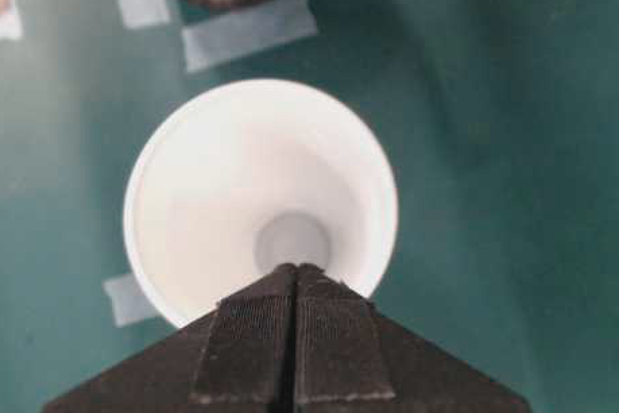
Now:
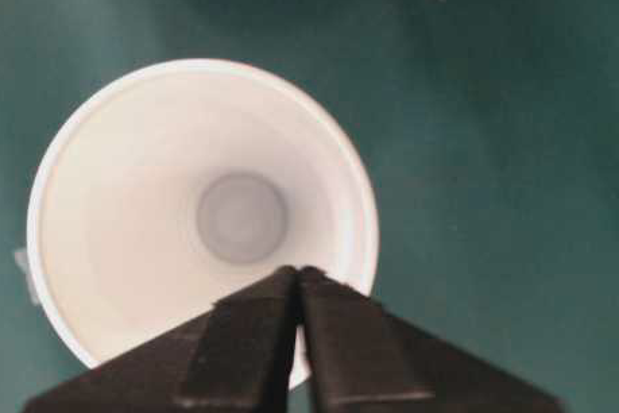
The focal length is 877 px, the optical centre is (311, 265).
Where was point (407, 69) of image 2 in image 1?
[430, 127]
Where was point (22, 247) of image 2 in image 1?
[112, 275]
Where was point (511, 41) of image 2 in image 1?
[514, 103]
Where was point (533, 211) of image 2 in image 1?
[544, 239]
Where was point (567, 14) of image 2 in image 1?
[558, 80]
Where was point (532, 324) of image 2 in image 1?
[551, 337]
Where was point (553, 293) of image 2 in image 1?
[568, 309]
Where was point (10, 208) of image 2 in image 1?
[105, 247]
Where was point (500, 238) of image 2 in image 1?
[518, 262]
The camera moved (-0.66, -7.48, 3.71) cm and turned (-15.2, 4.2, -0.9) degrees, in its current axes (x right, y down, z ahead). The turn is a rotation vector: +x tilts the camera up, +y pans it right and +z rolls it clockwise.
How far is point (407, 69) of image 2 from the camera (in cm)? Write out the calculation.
In image 1: (430, 127)
Lens distortion: small
Corrected for the turn = (430, 127) rotated by (15.2, -4.2, 0.9) degrees = (376, -124)
Parallax in y = -124 - 69 = -193 px
Pixels from centre = -124 - 265 = -389 px
Depth = (focal length × move down - pixels from centre × move ahead) / parallax = (877 × (-7.48) - (-389) × 3.71) / (-193) = (-6559.96 - (-1443.19)) / (-193) = -5116.77 / (-193) = 26.5 cm
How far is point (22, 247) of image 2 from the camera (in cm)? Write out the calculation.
In image 1: (112, 275)
Lens distortion: small
Corrected for the turn = (112, 275) rotated by (15.2, -4.2, 0.9) degrees = (36, 31)
Parallax in y = 31 - 247 = -216 px
Pixels from centre = 31 - 265 = -234 px
Depth = (focal length × move down - pixels from centre × move ahead) / parallax = (877 × (-7.48) - (-234) × 3.71) / (-216) = (-6559.96 - (-868.14)) / (-216) = -5691.82 / (-216) = 26.4 cm
